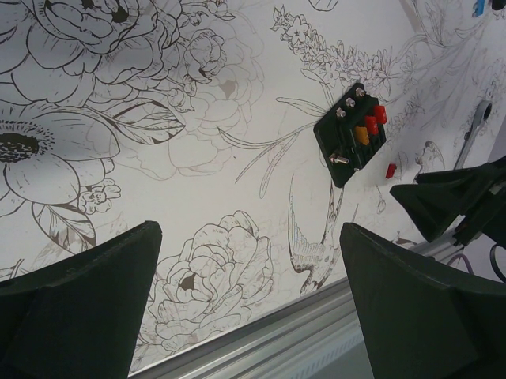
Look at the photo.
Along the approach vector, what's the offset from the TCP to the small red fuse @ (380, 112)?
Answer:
around 15.9 centimeters
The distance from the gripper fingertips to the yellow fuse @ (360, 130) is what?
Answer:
around 18.1 centimeters
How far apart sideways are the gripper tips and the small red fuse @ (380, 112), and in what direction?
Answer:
right 12.6 centimeters
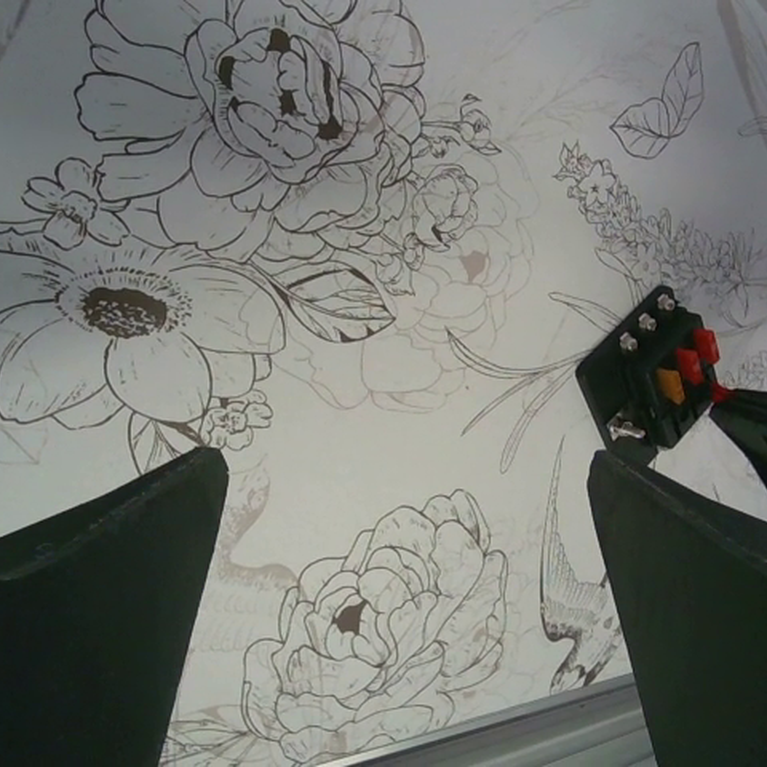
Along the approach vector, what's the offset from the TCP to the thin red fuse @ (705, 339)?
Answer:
around 13.3 centimeters
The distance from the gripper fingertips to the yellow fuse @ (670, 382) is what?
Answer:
around 20.0 centimeters
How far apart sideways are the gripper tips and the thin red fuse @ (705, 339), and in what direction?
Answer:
right 15.1 centimeters
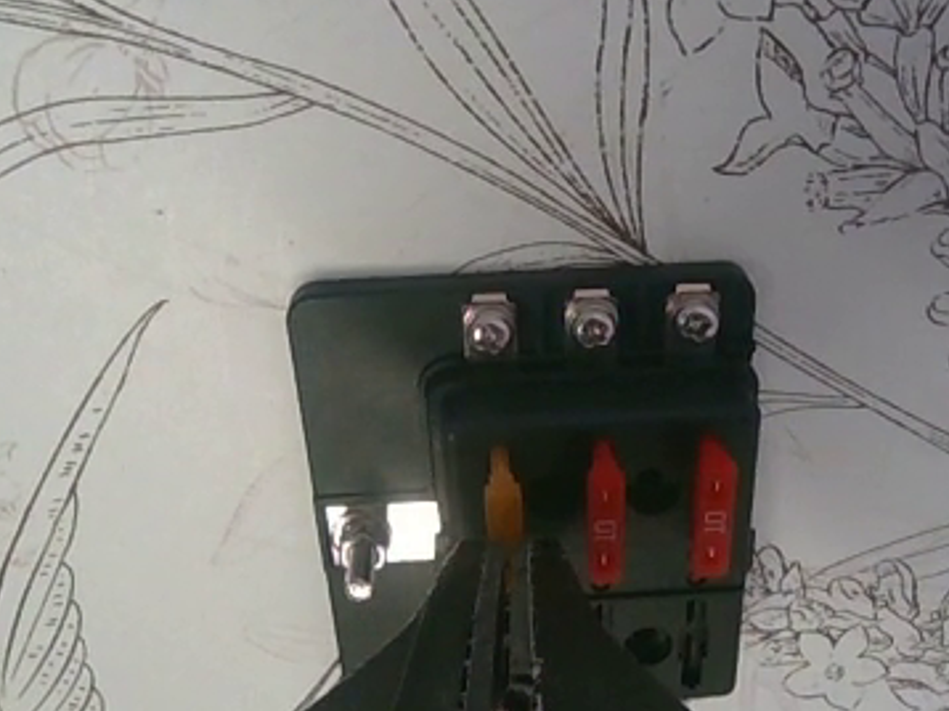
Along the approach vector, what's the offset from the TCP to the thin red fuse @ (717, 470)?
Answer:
around 1.4 centimeters
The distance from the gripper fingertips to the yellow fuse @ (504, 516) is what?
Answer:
around 0.9 centimeters
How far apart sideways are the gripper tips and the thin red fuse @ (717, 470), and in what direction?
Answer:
right 3.5 centimeters
